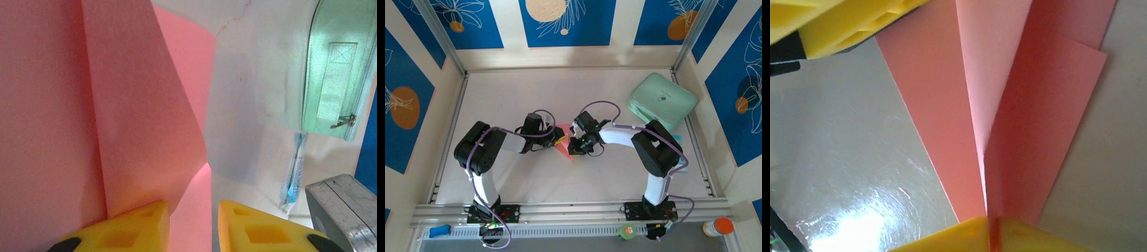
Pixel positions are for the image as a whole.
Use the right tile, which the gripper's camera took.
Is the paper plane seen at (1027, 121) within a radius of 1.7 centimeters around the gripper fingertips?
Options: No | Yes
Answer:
No
